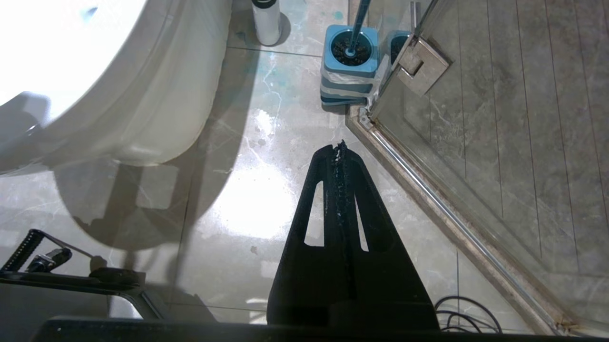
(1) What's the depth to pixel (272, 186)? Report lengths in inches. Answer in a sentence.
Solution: The distance from the camera to pixel (272, 186) is 27.0 inches.
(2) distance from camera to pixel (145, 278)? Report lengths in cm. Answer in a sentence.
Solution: In this image, the depth of pixel (145, 278) is roughly 61.8 centimetres.
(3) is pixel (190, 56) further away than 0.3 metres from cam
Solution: Yes.
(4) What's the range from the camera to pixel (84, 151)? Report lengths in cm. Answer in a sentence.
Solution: The z-distance from the camera to pixel (84, 151) is 34.5 centimetres.
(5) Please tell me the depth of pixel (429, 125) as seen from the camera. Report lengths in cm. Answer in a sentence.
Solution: The z-distance from the camera to pixel (429, 125) is 53.1 centimetres.
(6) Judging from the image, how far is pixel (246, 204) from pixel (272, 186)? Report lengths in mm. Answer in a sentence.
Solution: The straight-line distance between pixel (246, 204) and pixel (272, 186) is 71 millimetres.
